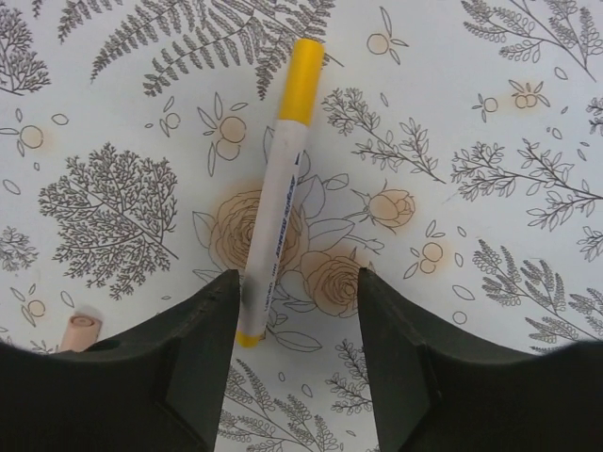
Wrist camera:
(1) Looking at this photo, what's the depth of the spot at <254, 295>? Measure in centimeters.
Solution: Its depth is about 14.9cm.
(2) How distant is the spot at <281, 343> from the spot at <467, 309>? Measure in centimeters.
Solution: Close to 8.3cm.
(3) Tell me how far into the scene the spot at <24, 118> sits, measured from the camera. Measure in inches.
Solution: Depth: 5.8in.
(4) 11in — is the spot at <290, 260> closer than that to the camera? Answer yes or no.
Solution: Yes.
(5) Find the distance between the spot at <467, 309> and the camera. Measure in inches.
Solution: It's about 6.3in away.
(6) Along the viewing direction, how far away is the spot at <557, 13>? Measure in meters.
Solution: 0.145m, roughly.
